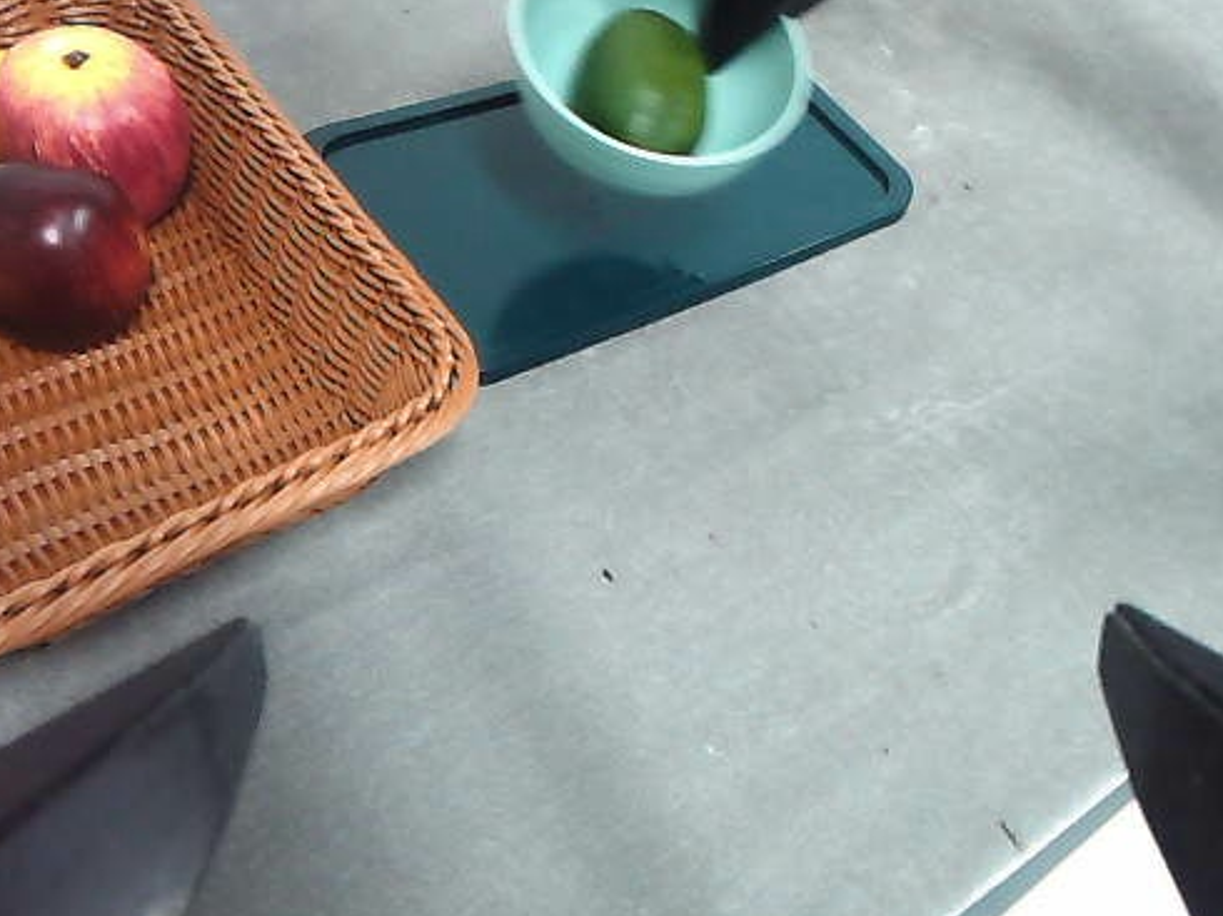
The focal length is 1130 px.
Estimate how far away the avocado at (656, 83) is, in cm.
48.4
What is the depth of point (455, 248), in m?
0.494
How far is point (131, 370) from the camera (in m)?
0.417
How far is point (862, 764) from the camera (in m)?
0.379
